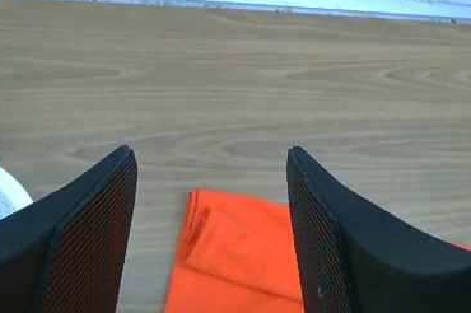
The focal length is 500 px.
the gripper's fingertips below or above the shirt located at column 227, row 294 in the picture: above
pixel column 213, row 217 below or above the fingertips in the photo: below
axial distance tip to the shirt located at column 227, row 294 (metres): 0.035
